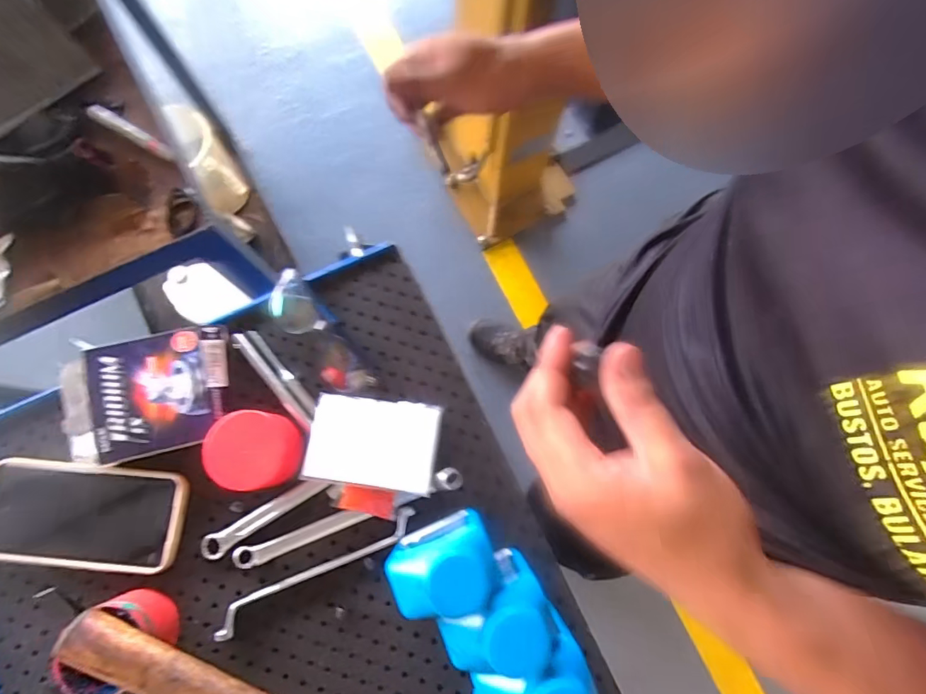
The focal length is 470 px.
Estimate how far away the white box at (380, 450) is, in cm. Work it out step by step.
Opposite edges: (309, 433), (436, 451)
Real span parallel to the image plane ≈ 11.6 cm
Span in the image = √((436 - 309)² + (451 - 433)²) = 128 px
Depth = focal length · real span / span in the image = 470 · 11.6 / 128 = 42.6 cm
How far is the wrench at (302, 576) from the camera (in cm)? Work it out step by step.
Opposite edges: (215, 632), (408, 519)
Real span parallel to the image plane ≈ 19.1 cm
Span in the image = √((408 - 215)² + (632 - 519)²) = 224 px
Depth = focal length · real span / span in the image = 470 · 19.1 / 224 = 40.1 cm
